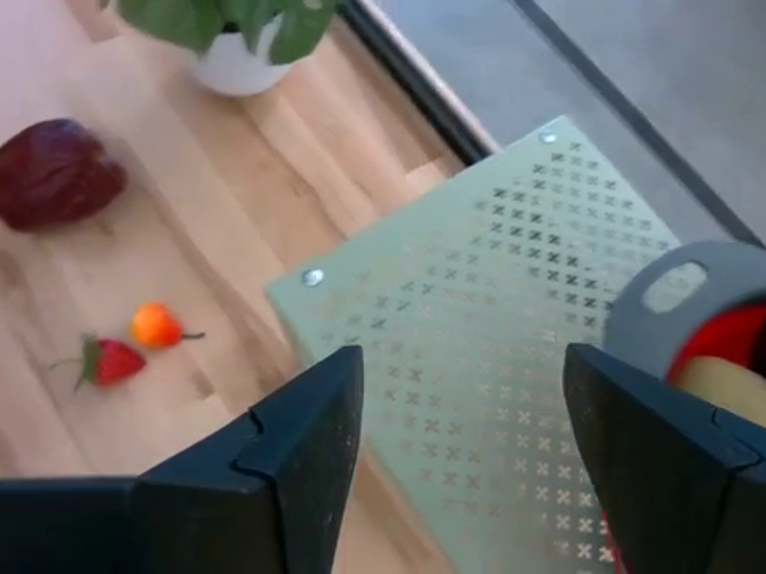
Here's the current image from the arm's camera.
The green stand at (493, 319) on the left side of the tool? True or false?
false
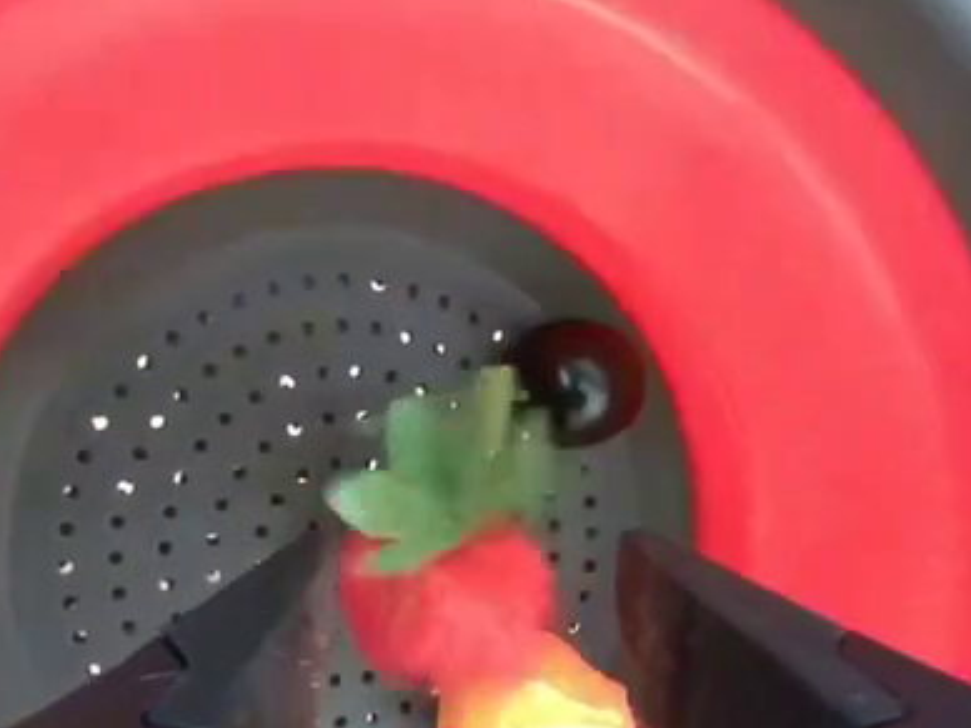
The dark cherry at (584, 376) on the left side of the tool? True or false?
false
